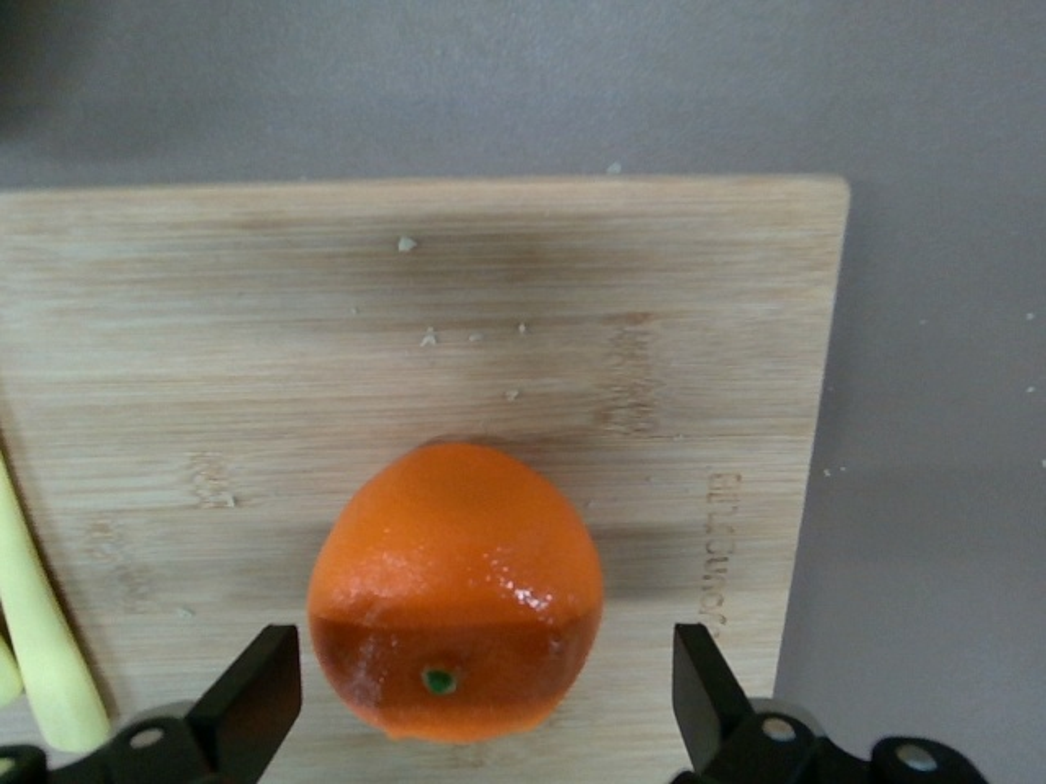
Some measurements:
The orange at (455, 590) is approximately 0.07 metres in width.
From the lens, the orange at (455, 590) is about 0.14 metres away.
